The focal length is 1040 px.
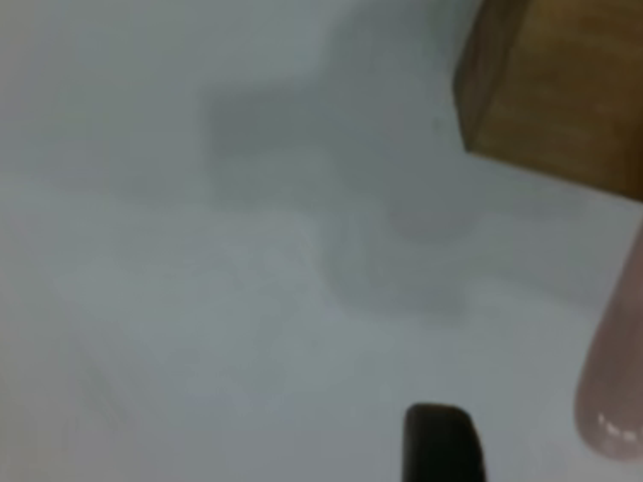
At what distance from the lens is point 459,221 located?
184 mm

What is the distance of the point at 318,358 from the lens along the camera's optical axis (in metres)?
0.198

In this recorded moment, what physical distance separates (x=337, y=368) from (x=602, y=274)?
0.051 m

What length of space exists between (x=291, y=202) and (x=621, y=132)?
0.203 ft

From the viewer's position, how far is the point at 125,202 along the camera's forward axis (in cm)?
18.6

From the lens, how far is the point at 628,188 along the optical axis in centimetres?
14.7

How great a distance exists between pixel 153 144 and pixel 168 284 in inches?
1.09

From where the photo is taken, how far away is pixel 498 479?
207mm

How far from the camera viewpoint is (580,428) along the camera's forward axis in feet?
0.494

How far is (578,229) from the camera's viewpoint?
18.4 centimetres

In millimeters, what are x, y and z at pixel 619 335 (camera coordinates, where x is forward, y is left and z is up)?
(144, -40, -13)

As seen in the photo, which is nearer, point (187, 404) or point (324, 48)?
point (324, 48)

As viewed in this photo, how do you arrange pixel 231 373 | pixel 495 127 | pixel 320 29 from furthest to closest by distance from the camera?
1. pixel 231 373
2. pixel 320 29
3. pixel 495 127

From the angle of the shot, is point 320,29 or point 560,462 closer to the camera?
point 320,29

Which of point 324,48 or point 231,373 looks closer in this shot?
point 324,48

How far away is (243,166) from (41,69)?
0.126ft

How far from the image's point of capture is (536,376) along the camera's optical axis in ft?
0.646

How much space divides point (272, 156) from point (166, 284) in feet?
0.108

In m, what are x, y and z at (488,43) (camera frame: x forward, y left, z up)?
(0.152, -0.024, 0.029)

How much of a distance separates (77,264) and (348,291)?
5.0cm

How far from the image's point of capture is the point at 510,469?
0.206 meters

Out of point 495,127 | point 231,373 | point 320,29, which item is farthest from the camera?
point 231,373

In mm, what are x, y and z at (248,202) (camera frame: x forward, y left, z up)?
(185, 13, 7)
